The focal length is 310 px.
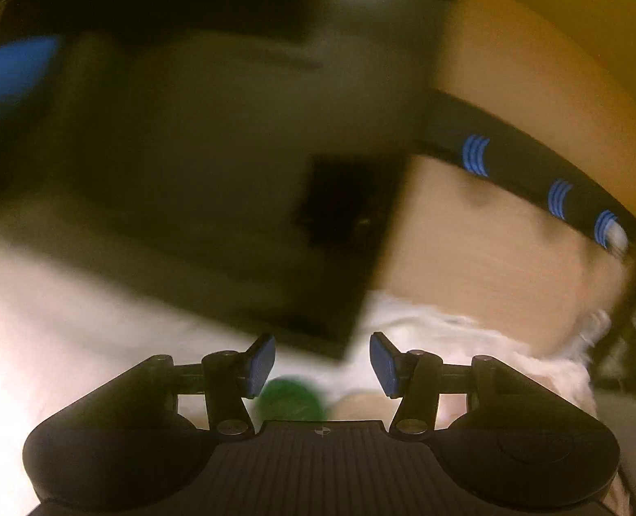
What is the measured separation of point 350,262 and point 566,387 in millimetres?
524

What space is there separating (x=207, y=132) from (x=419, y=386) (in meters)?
0.24

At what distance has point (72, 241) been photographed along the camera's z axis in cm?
26.7

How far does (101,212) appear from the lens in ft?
0.83

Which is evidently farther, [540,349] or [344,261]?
[540,349]

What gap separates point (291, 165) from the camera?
0.23m

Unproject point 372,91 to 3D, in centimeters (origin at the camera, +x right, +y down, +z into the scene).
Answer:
(4.3, -13.6, 21.8)

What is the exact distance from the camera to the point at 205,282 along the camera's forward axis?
0.898 ft

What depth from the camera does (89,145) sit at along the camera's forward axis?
232mm

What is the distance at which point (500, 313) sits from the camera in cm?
42.6

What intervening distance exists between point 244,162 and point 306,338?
171mm

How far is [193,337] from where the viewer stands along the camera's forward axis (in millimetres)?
333

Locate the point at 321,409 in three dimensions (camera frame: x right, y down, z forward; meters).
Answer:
(0.002, 0.138, 0.254)

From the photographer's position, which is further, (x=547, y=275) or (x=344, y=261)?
(x=547, y=275)

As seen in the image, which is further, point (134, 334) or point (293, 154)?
point (134, 334)

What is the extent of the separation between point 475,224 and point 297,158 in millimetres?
267

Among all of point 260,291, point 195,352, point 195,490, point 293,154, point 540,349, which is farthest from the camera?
point 540,349

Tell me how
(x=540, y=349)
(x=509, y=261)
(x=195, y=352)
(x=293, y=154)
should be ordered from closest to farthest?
(x=293, y=154) → (x=195, y=352) → (x=509, y=261) → (x=540, y=349)

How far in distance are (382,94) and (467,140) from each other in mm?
154

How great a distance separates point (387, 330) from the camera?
1.188 feet

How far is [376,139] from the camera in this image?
22.8 centimetres

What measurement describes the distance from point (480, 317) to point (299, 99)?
16.13 inches

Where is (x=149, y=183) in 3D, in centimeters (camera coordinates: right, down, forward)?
(-15.4, -6.9, 24.4)
